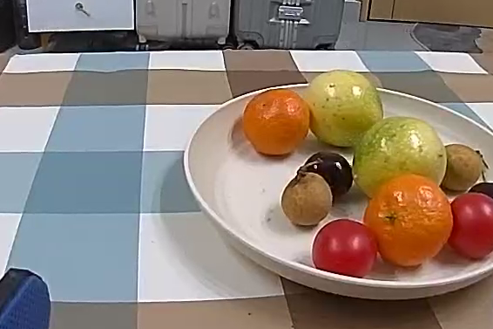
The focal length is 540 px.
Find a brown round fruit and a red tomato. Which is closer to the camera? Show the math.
Brown round fruit: at (307, 196), depth: about 26.2 cm
Red tomato: at (346, 248), depth: about 22.3 cm
Compare the depths: 22.3 < 26.2
Answer: red tomato
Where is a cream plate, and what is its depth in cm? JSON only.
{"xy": [239, 184], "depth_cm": 30.0}
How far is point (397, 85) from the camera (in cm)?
45.6
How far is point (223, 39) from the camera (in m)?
1.652
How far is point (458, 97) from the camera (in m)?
0.445
